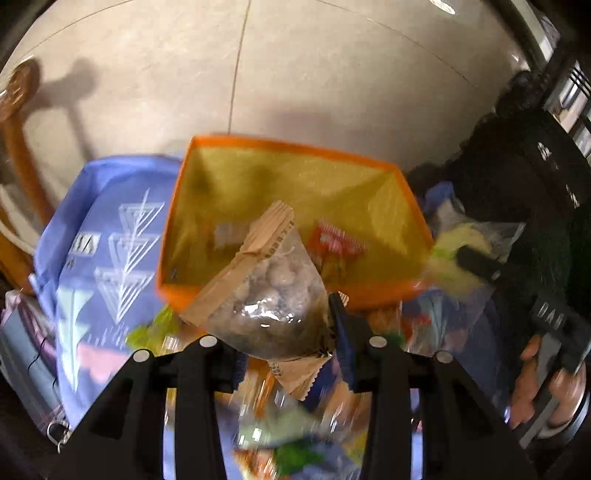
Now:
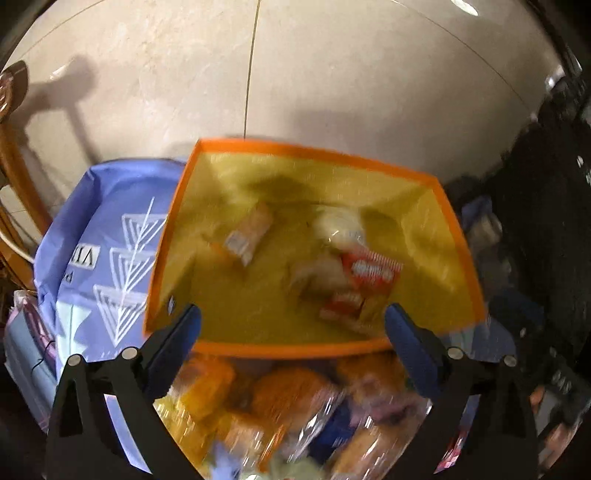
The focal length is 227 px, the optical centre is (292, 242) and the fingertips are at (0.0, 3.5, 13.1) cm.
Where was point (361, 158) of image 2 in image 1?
[331, 150]
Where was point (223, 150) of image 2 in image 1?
[214, 145]
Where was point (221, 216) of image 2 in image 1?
[210, 202]
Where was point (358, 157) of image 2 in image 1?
[328, 149]
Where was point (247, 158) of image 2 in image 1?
[234, 152]
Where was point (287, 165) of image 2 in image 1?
[267, 157]
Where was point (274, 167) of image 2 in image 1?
[256, 159]
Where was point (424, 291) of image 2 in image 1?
[390, 264]
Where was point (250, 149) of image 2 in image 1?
[236, 144]
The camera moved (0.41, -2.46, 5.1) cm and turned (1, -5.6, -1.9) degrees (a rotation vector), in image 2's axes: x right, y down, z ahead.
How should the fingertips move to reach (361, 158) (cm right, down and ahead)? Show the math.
Same point in image 1: (331, 150)
Lens distortion: small
Without the rotation = (331, 150) rotated by (-1, 5.6, 1.9) degrees = (357, 154)
Parallax in x = 357 − 361 = -4 px, too small to triangulate
Depth by eye ≈ 26.5 cm
Right of the camera ≈ 8.8 cm
Down from the camera ≈ -10.8 cm
Offset = (right, down, depth) − fingertips = (8.8, -10.8, 26.5) − (0.0, 3.5, 13.1) = (8.8, -14.3, 13.4) cm
Between the fingers? no
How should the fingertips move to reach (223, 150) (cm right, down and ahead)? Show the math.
Same point in image 1: (214, 145)
Lens distortion: too large to triangulate
Depth by eye ≈ 24.5 cm
Right of the camera ≈ -8.1 cm
Down from the camera ≈ -11.0 cm
Offset = (right, down, depth) − fingertips = (-8.1, -11.0, 24.5) − (0.0, 3.5, 13.1) = (-8.1, -14.5, 11.4) cm
Between the fingers? no
